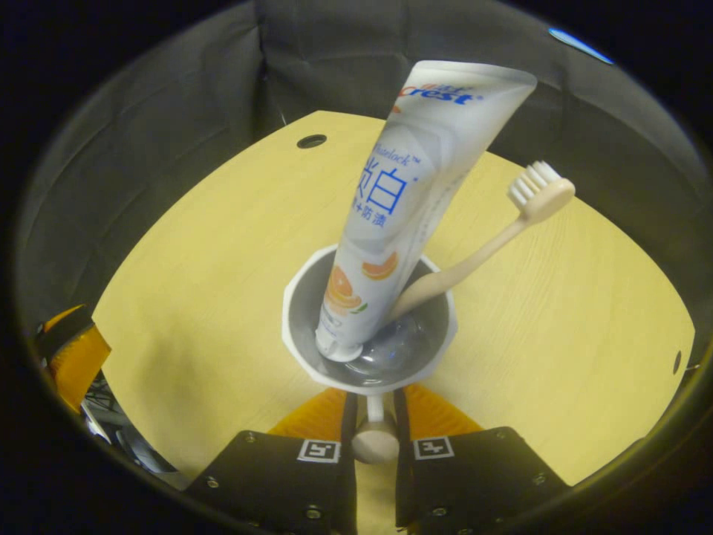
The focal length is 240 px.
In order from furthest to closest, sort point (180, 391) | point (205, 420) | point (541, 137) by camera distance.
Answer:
point (541, 137) > point (180, 391) > point (205, 420)

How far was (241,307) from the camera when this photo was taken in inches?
9.22

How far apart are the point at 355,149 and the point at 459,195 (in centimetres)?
19.7

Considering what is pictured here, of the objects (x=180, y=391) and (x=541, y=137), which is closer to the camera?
(x=180, y=391)

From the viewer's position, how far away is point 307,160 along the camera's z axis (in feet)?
1.233

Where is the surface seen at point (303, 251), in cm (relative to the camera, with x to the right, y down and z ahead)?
(-5.7, -2.1, 26.1)

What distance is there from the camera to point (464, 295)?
0.687 ft

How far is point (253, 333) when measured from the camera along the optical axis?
0.215 metres

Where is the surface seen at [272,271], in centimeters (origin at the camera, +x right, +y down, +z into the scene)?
(-8.8, 0.3, 25.0)

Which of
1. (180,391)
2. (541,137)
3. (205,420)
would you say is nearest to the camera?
(205,420)

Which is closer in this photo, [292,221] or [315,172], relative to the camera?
[292,221]

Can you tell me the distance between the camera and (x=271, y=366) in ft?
0.635

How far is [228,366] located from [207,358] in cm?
3.3

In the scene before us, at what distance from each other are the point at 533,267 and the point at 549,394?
5.78 inches

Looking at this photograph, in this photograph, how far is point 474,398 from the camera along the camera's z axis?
0.152 meters

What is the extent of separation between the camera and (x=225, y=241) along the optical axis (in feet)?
0.985

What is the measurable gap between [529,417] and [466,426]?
13.4 cm

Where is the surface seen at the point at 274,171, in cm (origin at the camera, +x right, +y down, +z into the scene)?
(-14.0, -19.0, 37.7)

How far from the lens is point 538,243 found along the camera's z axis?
0.735 ft

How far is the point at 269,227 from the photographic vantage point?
0.976 ft

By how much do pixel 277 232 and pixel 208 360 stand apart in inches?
7.38

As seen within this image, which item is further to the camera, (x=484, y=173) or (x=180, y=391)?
(x=484, y=173)

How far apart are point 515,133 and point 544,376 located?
373 mm
